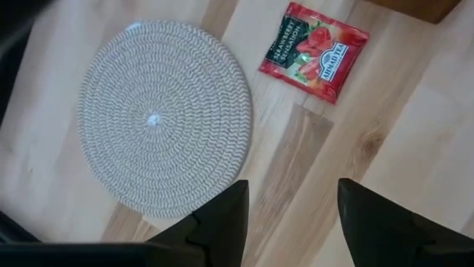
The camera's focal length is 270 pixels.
the mat near (164, 117) camera depth:
27 cm
the loose sachet - width:
7 cm
